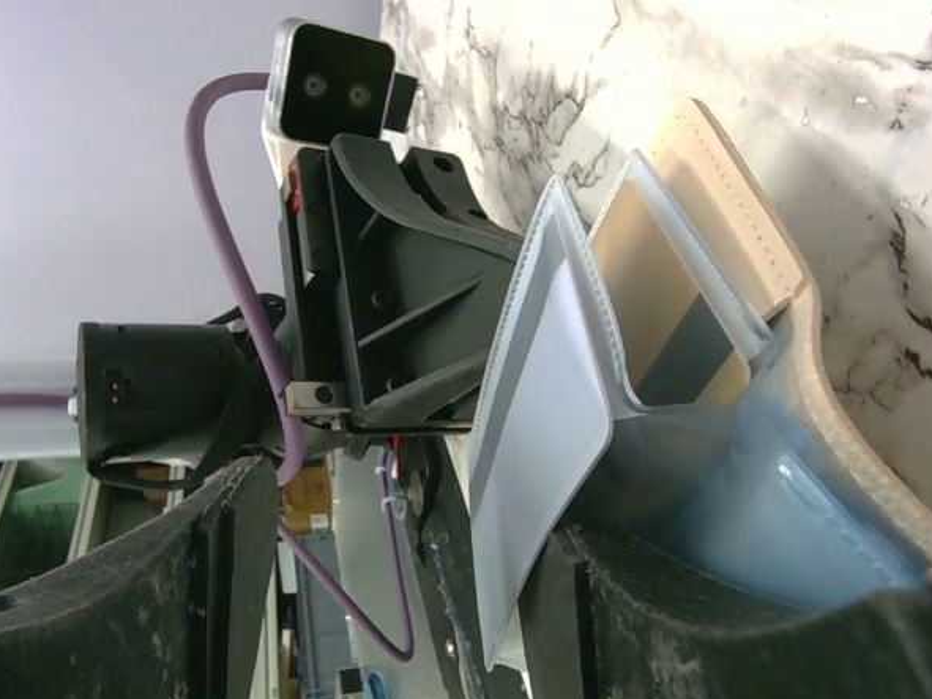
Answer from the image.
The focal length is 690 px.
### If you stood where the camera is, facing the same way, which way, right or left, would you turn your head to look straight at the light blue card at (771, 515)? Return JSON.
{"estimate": "right"}

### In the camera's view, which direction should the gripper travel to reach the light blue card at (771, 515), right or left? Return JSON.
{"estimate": "right"}

